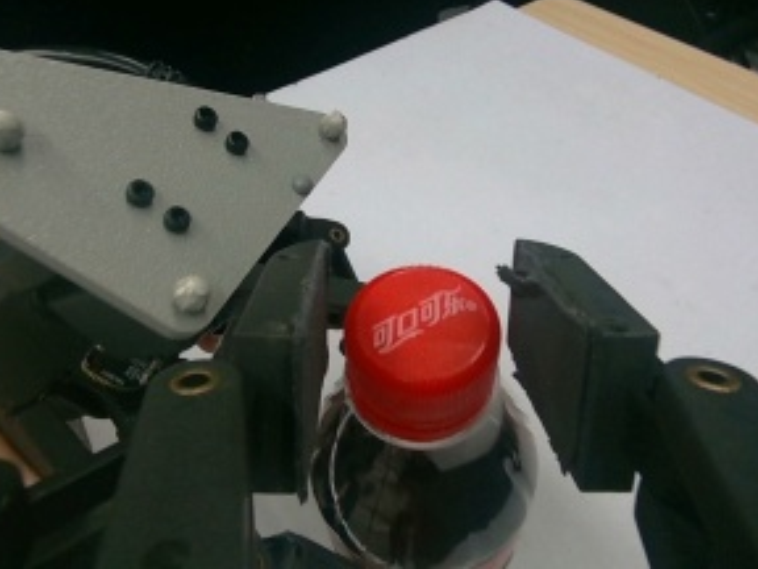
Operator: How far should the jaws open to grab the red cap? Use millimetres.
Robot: About 29 mm.
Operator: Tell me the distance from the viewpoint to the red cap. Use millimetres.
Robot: About 115 mm.
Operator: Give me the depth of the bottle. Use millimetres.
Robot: About 129 mm.
